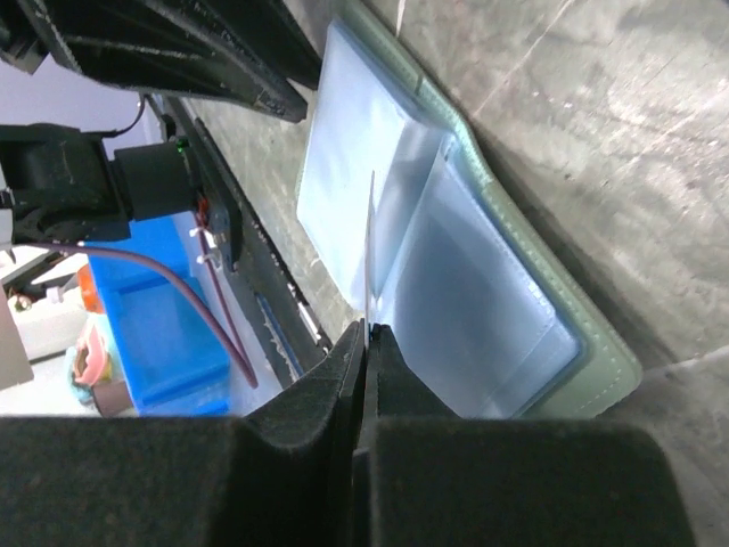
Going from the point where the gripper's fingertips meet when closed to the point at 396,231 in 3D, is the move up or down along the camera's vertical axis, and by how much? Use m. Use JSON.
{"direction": "up", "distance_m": 0.032}

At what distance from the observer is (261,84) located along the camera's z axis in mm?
180

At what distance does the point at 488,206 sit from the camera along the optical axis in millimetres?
127

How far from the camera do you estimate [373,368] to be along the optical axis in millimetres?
105

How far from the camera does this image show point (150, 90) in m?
0.192

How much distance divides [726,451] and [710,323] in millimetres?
28

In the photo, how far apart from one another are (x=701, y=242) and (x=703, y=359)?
0.024 meters

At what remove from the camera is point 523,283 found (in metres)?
0.117

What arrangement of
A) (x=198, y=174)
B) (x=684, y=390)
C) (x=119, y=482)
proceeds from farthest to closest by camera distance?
1. (x=198, y=174)
2. (x=684, y=390)
3. (x=119, y=482)

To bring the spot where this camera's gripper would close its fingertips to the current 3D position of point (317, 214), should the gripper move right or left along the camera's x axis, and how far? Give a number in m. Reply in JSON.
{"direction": "left", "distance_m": 0.022}

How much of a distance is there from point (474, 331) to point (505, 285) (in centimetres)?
1.9

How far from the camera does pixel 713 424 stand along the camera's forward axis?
9.7 centimetres

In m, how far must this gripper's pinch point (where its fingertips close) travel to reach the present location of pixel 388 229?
0.036

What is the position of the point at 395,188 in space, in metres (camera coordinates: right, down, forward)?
(0.010, -0.027, 0.154)

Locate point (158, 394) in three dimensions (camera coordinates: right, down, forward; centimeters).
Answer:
(-23.6, 13.9, 58.0)

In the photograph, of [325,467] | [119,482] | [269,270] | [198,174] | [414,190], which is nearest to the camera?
[119,482]

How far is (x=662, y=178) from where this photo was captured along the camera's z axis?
9.4 cm

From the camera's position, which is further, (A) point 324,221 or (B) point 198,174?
(B) point 198,174

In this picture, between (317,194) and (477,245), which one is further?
(317,194)

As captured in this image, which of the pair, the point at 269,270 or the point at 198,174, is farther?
the point at 198,174

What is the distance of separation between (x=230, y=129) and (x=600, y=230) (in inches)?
11.67

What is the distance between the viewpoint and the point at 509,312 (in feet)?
0.401

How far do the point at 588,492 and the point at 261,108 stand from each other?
0.631 feet

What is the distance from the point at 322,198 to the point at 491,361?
10.1 cm

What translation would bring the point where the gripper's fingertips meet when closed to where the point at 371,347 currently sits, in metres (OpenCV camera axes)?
(0.000, 0.000, -0.029)

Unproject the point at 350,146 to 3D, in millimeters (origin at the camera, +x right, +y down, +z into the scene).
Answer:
(-5, -44, 170)

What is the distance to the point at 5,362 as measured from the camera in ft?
3.150
